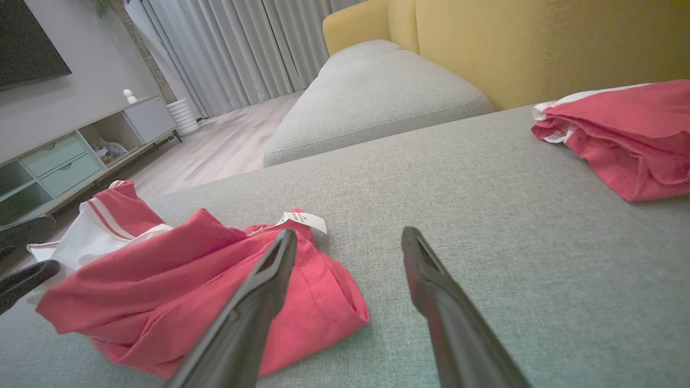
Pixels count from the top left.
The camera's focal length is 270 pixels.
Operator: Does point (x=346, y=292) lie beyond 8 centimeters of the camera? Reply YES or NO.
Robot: YES.
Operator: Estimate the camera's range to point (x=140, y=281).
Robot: Approx. 14.8 centimeters.
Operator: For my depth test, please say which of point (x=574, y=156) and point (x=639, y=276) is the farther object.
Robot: Point (x=574, y=156).
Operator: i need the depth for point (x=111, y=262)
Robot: Approx. 14.6 centimeters.
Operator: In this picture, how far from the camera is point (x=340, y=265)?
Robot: Approx. 18.1 centimeters.
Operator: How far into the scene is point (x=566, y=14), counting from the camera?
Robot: Approx. 39.8 centimeters.
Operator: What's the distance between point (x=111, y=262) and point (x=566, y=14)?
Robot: Approx. 64.5 centimeters.
